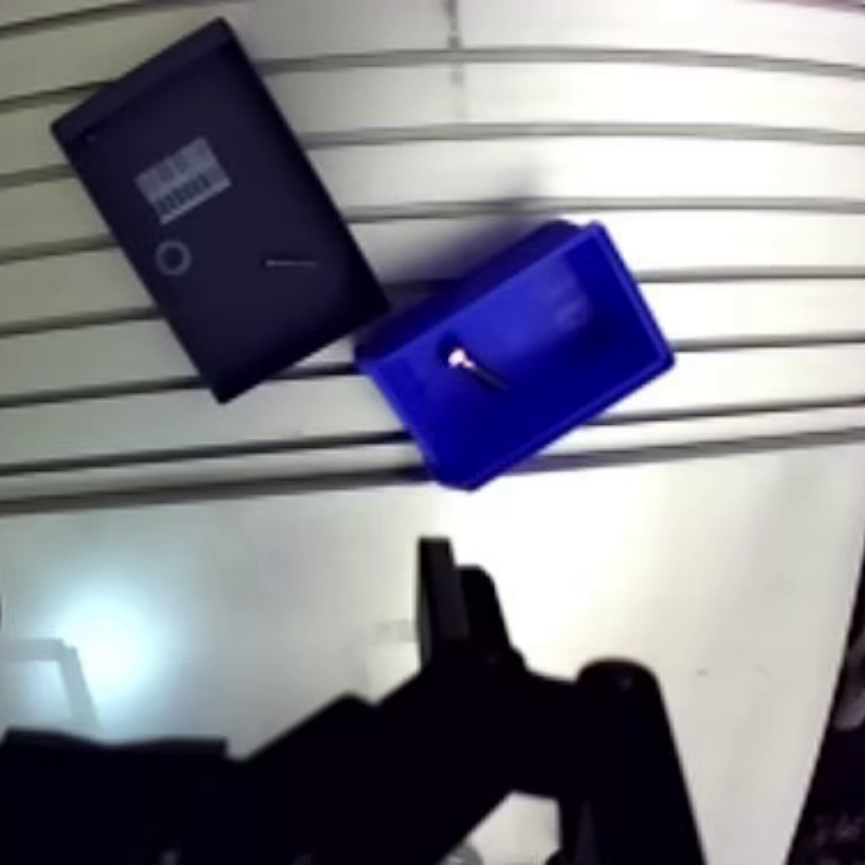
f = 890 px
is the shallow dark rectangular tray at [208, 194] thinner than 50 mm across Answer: No.
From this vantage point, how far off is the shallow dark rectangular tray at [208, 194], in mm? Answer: 530 mm from the camera.
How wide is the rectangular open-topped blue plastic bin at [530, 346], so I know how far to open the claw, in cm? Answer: Maybe 11.2 cm.
